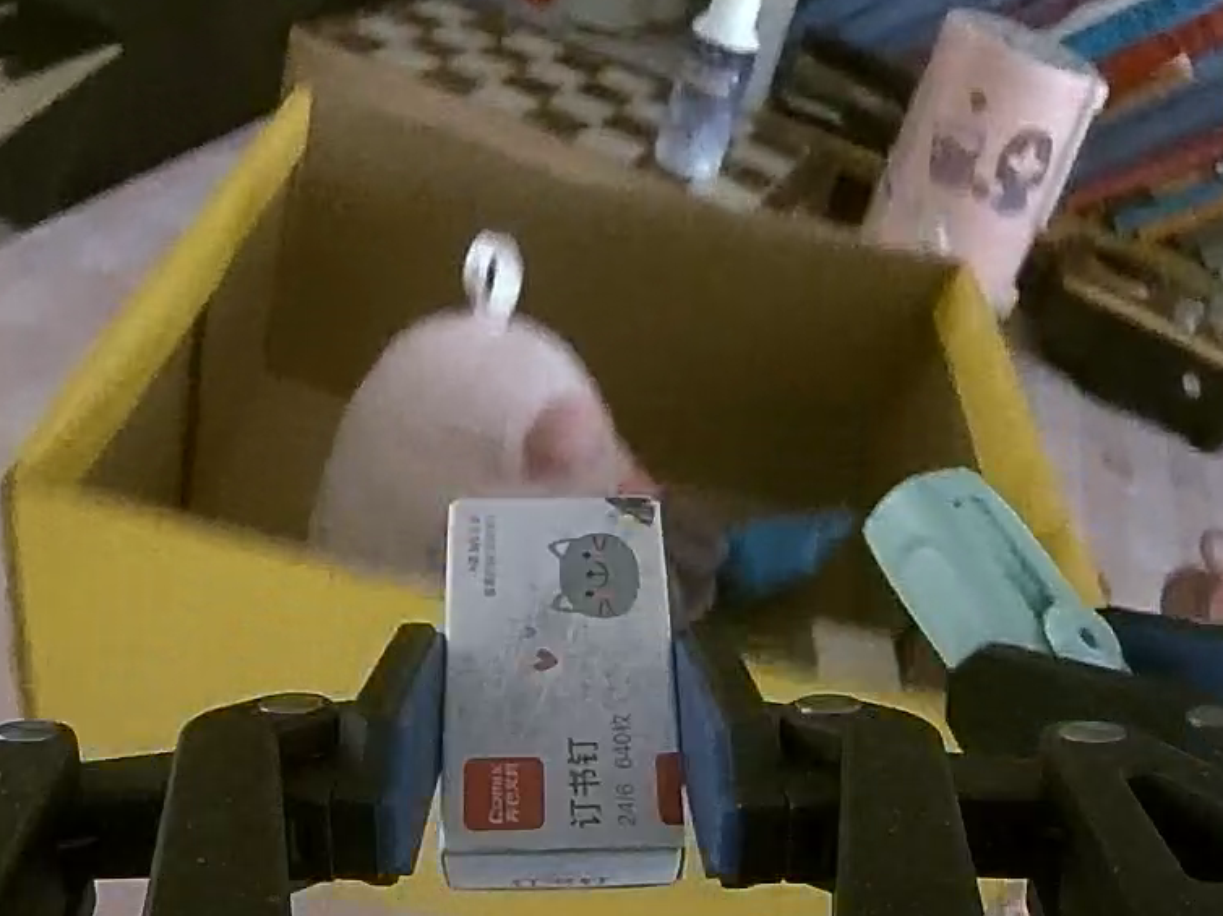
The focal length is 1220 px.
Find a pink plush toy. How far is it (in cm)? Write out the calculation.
Location: (480, 406)
Opposite edges: (314, 503), (575, 357)
Apparent size = √((575 − 314)² + (503 − 357)²) = 299 px
Physical size ≈ 7.5 cm
Distance = focal length × physical size ÷ apparent size = 1220 × 7.5 ÷ 299 = 30.6 cm
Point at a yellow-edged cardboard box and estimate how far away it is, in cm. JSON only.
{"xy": [787, 362], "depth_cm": 43.0}
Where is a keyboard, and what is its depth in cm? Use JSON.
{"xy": [12, 4], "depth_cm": 65.3}
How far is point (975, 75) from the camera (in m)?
0.539
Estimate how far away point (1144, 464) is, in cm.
57.3
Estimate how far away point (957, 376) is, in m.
0.381
